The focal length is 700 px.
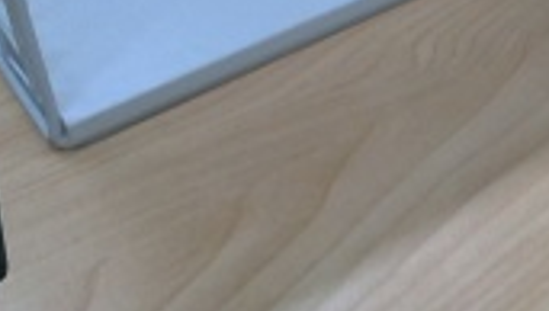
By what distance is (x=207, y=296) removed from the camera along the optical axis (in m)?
0.21

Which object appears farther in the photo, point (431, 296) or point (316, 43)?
point (316, 43)

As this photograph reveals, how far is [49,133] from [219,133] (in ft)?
0.19

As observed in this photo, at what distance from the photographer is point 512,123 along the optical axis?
0.26 meters

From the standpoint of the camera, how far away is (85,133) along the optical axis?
0.24 m

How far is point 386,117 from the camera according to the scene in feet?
0.85

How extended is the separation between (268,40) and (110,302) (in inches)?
4.42

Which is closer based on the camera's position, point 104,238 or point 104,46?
point 104,238

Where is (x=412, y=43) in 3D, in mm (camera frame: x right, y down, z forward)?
(56, -46, 284)

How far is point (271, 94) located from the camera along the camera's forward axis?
0.26 meters

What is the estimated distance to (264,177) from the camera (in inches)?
9.38

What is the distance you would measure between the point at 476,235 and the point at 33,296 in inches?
5.50

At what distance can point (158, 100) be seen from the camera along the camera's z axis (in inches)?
9.81

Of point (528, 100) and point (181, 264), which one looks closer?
point (181, 264)

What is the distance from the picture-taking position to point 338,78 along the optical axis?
0.885ft

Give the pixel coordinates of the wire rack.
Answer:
(4, 14)

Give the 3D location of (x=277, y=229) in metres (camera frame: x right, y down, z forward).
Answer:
(0.001, 0.024, 0.226)

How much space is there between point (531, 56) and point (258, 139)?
0.12m
